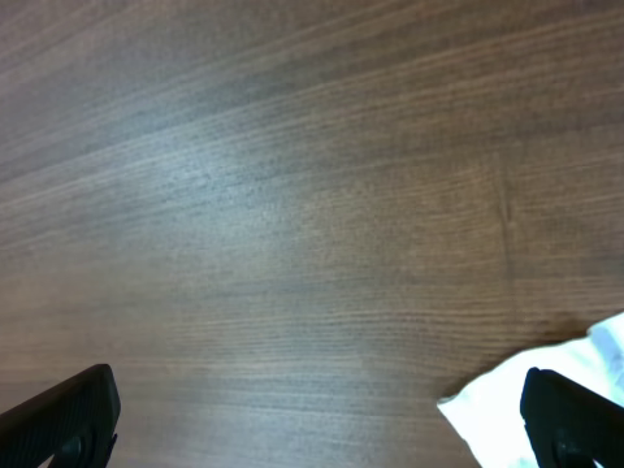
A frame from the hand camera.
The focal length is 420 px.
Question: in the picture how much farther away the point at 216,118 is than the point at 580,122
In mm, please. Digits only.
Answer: 65

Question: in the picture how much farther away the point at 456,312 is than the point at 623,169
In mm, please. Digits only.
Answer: 39

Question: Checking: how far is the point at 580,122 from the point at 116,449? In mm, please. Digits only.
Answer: 366

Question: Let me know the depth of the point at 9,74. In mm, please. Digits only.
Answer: 280

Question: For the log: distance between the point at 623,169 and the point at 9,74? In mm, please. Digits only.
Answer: 350

